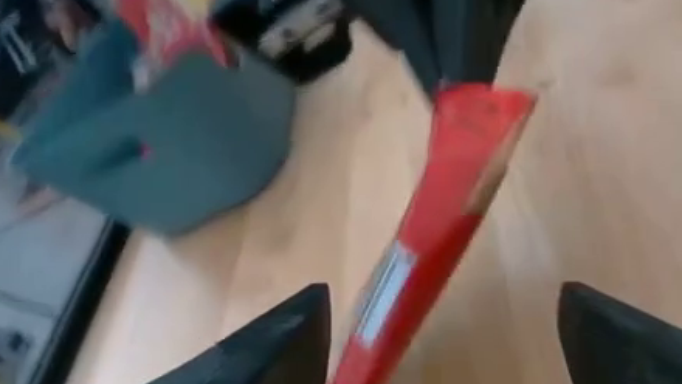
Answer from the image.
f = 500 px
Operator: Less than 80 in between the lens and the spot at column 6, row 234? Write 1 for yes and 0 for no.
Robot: 0
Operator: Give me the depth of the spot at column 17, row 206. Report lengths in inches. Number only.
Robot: 151.0
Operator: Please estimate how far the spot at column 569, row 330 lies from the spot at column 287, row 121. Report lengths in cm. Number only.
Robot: 36.7
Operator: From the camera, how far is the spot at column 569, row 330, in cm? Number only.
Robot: 9.4
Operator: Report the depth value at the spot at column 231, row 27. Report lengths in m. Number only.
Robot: 0.221
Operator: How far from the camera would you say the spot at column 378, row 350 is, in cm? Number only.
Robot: 12.6
